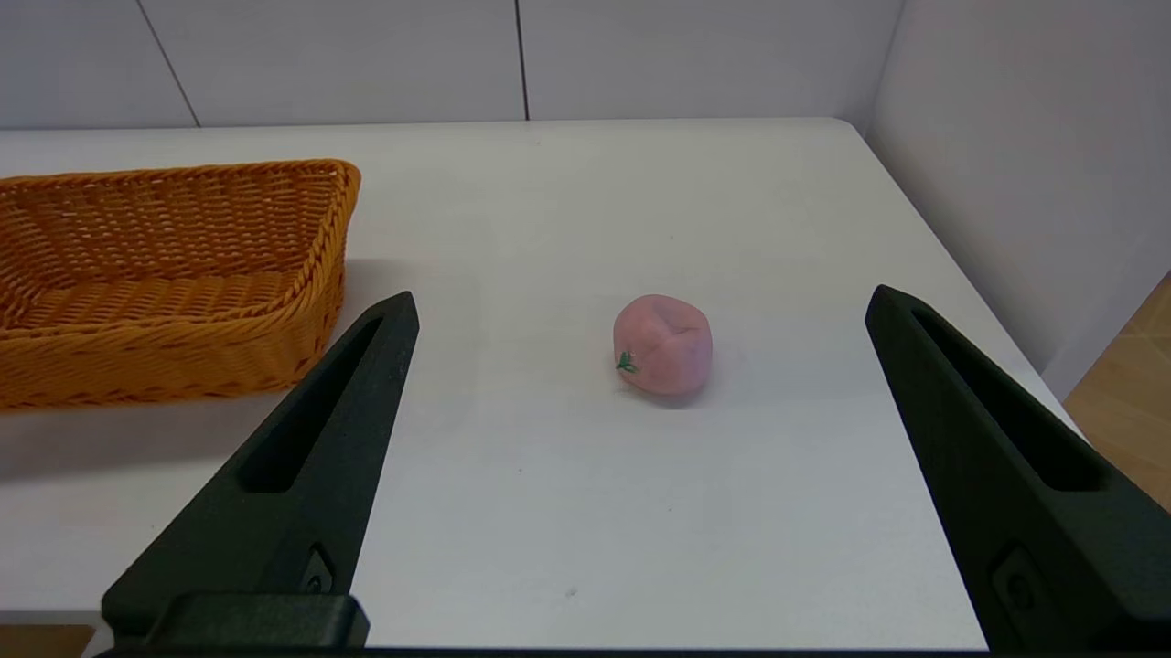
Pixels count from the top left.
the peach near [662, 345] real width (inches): 2.3
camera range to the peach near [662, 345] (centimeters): 35.3
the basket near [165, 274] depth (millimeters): 475
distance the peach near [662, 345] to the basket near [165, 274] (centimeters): 40.7
